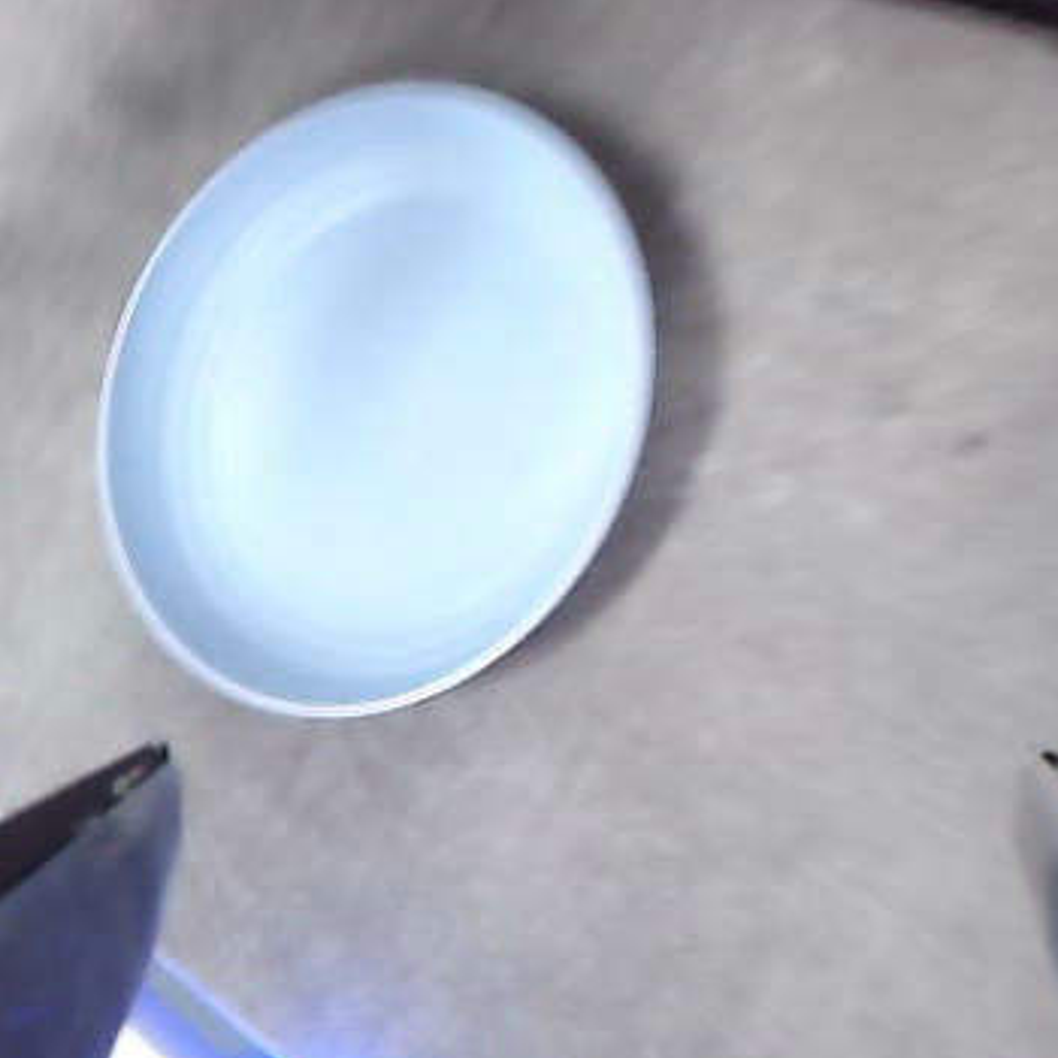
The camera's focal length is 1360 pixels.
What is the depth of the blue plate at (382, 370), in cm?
41.4
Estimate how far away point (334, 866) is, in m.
0.42
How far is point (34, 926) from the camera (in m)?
0.10
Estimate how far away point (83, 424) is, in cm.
49.7
